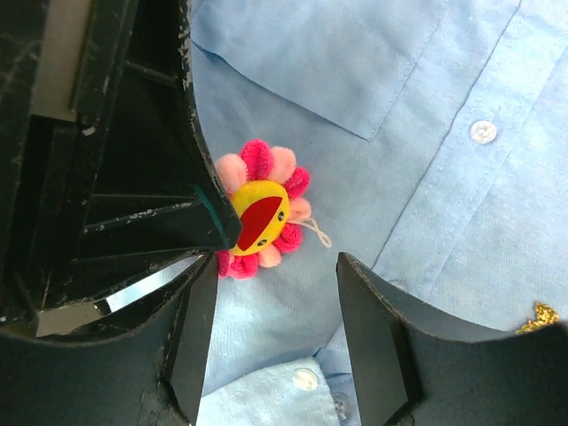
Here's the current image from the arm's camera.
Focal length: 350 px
Operator: How far is the fingertip position from the pocket (metres)?
Robot: 0.111
Operator: L/R offset to the garment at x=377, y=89 from the tips (metres)?
Robot: right by 0.051
Operator: How much reach is still needed along the approach axis to get level with the garment (metres)?
Robot: 0.081
